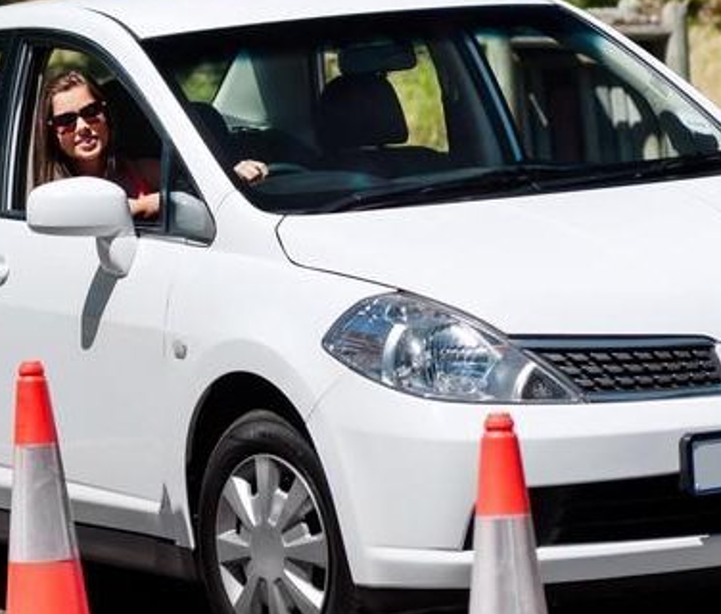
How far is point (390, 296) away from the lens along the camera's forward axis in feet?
24.0

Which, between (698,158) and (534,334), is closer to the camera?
(534,334)

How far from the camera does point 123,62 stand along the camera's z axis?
8.49m

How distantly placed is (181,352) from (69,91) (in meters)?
1.22

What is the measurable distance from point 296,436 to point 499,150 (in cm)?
136

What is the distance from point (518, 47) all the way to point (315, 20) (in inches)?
23.5

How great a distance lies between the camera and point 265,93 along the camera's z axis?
842 centimetres

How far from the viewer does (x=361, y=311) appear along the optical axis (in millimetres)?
7339

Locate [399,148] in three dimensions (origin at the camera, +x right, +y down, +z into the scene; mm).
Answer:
(106, -426, 8329)

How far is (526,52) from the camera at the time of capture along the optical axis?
879cm

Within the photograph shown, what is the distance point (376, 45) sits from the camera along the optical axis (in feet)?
28.3

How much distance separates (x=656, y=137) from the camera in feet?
28.4

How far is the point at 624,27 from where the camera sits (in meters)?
19.0

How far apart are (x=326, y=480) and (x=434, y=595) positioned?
0.38 meters

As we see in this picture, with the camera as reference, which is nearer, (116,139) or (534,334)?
(534,334)

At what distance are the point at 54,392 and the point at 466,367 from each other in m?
1.64

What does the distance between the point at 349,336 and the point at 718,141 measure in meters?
1.74

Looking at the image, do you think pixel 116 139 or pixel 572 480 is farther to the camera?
pixel 116 139

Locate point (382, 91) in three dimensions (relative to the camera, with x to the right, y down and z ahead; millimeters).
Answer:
(60, -591, 8483)

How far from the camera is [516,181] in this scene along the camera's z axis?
8145 millimetres

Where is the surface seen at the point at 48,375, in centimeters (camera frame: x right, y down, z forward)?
(-84, 18, 841)
